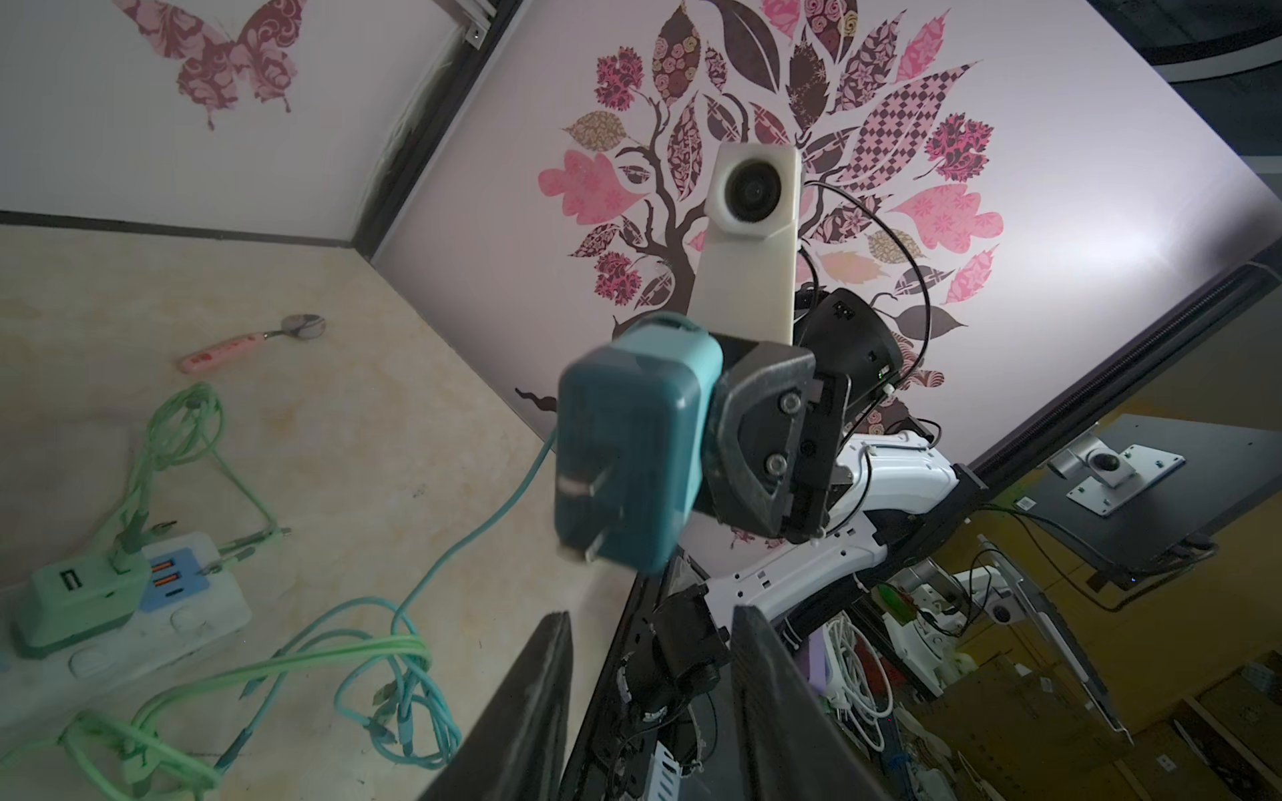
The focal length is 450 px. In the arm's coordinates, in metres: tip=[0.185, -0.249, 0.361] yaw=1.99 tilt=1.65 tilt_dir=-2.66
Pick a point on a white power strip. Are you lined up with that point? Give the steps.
White power strip: at (193, 618)
Spot straight below the gripper: below the image
Gap right in the image ≈ -0.133 m
Gap up in the image ≈ 0.152 m
Image right, in the arm's axes = (cos(yaw), sin(yaw)) = (cos(1.99), sin(1.99)) = (-0.407, 0.913)
Image up, in the arm's axes = (-sin(yaw), cos(yaw)) = (-0.913, -0.407)
Move = gap right · image right + gap up · image up = -0.133 · (-0.407, 0.913) + 0.152 · (-0.913, -0.407) = (-0.085, -0.183) m
New position = tip + move = (0.185, -0.249) + (-0.085, -0.183) = (0.100, -0.432) m
Length of the move = √((-0.085)² + (-0.183)²) = 0.202 m
Lined up (within 0.02 m)? 0.202 ≥ 0.02, so no
